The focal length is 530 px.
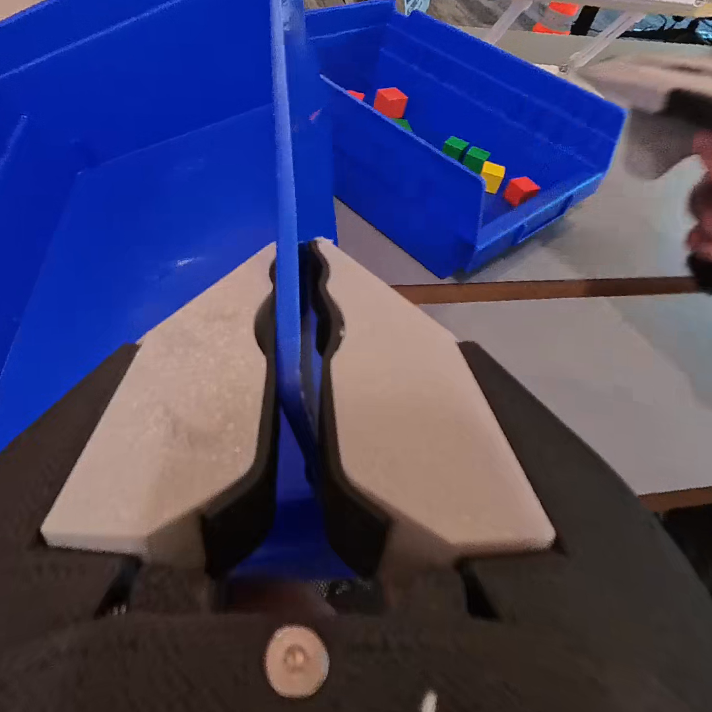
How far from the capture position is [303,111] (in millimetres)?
179

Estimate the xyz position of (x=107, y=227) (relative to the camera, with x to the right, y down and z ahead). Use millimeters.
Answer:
(-151, -78, 297)

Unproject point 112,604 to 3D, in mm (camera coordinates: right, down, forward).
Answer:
(-27, 27, 60)

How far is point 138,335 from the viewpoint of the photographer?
0.243 m

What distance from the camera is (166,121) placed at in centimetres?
32.9

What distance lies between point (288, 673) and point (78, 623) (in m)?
0.023

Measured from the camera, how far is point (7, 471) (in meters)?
0.070

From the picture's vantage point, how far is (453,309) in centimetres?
41.3

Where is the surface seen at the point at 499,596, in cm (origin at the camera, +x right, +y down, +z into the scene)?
(1.5, 2.6, 6.4)

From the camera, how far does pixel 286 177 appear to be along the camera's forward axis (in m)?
0.134

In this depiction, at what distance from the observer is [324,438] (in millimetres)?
80

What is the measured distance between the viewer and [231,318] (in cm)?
9.8

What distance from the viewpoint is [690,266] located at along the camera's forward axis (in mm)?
350
